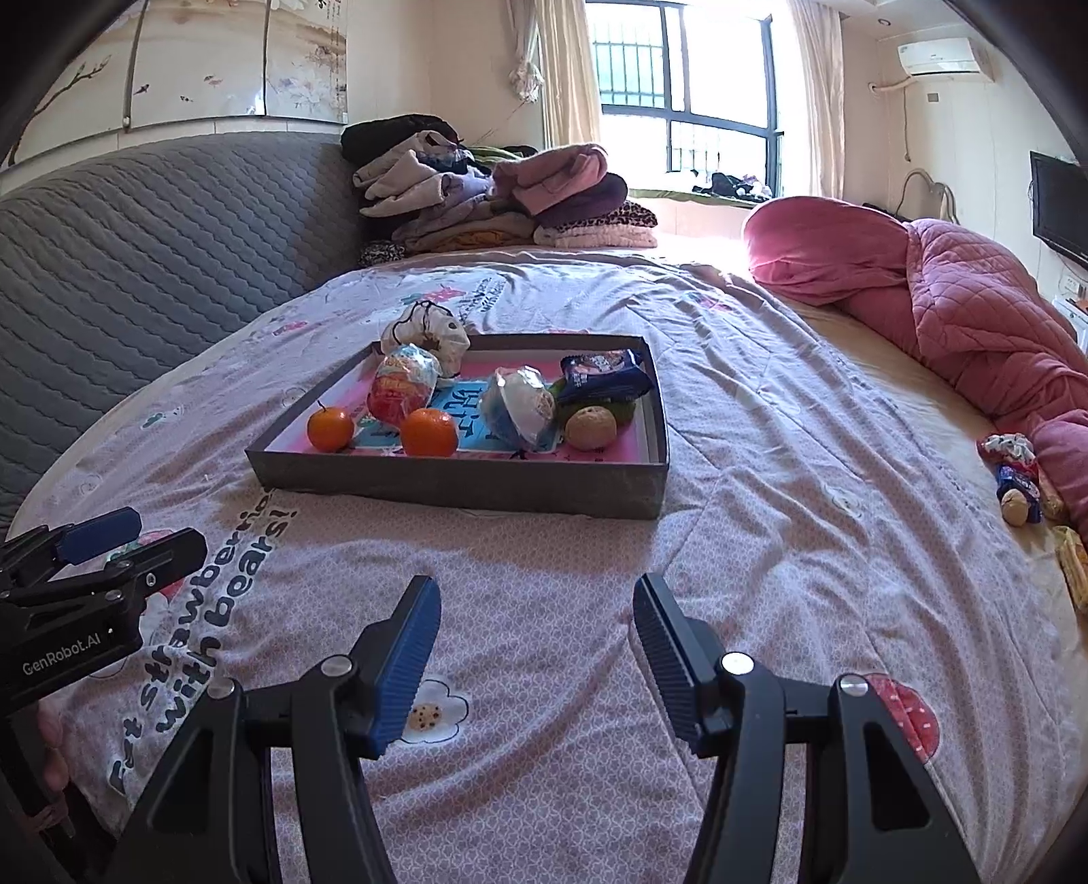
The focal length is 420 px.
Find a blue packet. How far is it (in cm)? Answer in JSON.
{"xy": [610, 375], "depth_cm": 28.3}
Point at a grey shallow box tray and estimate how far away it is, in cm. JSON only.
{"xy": [523, 486], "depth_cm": 23.7}
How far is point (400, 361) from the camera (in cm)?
31.0
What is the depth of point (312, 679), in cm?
6.8
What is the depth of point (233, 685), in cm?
6.1
